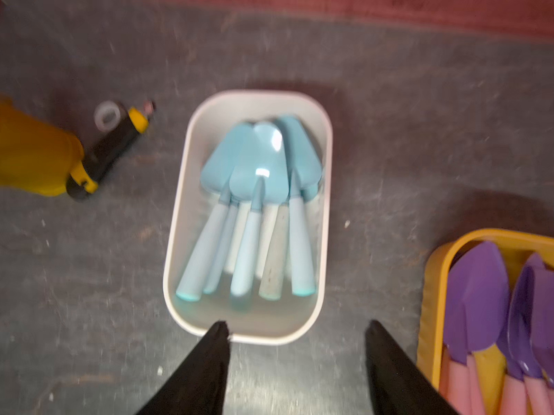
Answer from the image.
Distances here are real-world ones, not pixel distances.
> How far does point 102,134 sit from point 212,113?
8.0 inches
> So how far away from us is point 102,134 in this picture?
14.6 inches
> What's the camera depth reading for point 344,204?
11.7 inches
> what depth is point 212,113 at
11.2 inches
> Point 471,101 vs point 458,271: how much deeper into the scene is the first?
2.6 inches
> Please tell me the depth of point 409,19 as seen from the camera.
13.1 inches
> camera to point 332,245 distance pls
11.5 inches
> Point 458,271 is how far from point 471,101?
8.6 inches
